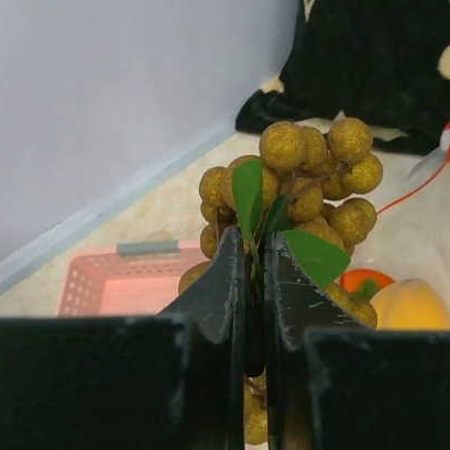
Question: If this image were projected onto a see-through screen, is the pink basket at <124, 278> on the left or right for viewers behind the screen? Answer in JSON.
Answer: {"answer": "right"}

Question: Which vertical rule-of-thirds line is the pink basket at <124, 278> farther from: right or left? Answer in JSON.
Answer: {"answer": "right"}

